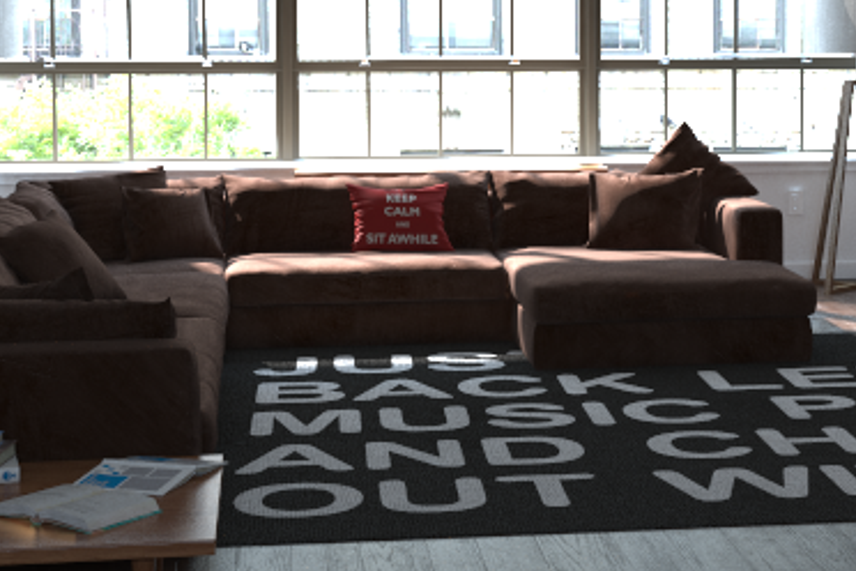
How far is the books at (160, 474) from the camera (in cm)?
510.8
